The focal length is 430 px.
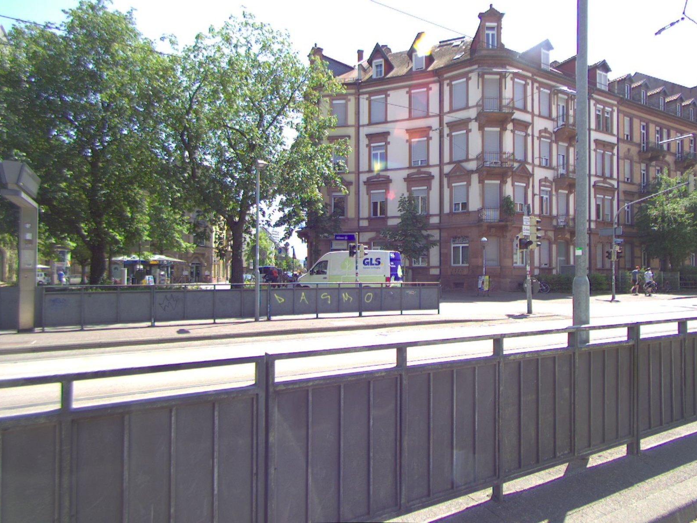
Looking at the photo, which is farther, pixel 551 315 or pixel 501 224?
pixel 501 224

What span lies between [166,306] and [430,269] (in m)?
23.7

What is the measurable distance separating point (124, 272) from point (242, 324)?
3556 centimetres

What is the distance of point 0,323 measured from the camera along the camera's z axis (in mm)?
9266

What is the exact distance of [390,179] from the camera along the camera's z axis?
1310 inches

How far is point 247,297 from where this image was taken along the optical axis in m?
11.6

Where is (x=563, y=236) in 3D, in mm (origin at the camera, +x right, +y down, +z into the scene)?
(16903, -1935, 33009)

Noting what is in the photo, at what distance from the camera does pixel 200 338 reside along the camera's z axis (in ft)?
29.5

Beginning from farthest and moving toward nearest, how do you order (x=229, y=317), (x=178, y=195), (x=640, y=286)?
(x=640, y=286) > (x=178, y=195) > (x=229, y=317)

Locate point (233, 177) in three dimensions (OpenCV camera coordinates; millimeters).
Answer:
(-5401, -3823, 20537)

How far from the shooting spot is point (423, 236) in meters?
32.4

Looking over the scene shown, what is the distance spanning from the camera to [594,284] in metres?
28.9

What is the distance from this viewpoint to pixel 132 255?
38.2m

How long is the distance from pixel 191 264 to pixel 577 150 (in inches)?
2655

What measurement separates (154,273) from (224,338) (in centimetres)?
4014

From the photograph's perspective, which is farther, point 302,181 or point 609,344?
point 302,181

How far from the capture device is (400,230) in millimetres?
28291

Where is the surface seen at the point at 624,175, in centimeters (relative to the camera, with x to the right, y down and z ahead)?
(2470, -739, 3736)

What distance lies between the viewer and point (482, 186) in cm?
2997

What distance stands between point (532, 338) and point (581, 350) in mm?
1442

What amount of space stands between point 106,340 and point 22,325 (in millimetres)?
2475

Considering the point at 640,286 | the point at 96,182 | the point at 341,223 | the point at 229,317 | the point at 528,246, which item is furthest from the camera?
the point at 341,223

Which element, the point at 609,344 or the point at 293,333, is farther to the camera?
the point at 293,333
